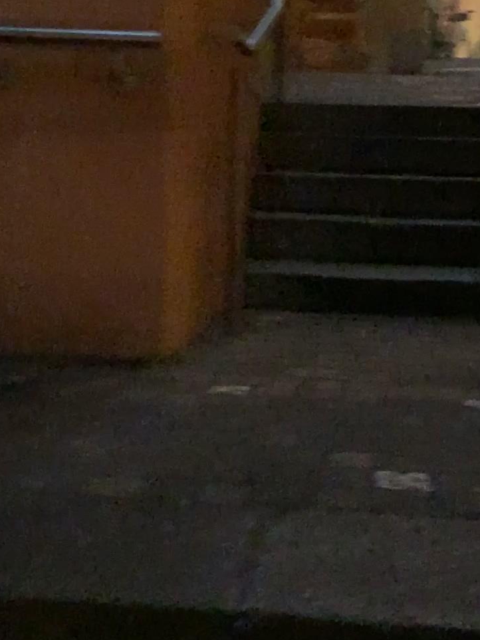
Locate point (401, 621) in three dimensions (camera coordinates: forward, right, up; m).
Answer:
(1.42, 0.22, -0.41)

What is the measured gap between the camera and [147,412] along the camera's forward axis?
2.36 metres

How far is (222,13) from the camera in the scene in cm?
340

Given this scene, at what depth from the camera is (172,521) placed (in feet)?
5.70

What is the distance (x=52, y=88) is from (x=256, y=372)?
89 cm

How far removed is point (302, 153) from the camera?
457 cm

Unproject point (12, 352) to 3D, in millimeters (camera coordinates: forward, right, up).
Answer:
(2844, -598, -85)

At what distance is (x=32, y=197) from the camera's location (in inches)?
109

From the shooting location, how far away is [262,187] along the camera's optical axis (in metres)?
4.19

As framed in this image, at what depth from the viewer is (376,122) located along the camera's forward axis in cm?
489

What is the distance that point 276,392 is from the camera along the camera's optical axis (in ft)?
8.33

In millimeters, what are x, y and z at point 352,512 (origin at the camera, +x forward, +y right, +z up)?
(1792, 190, -325)

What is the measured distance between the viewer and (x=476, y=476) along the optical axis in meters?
1.98
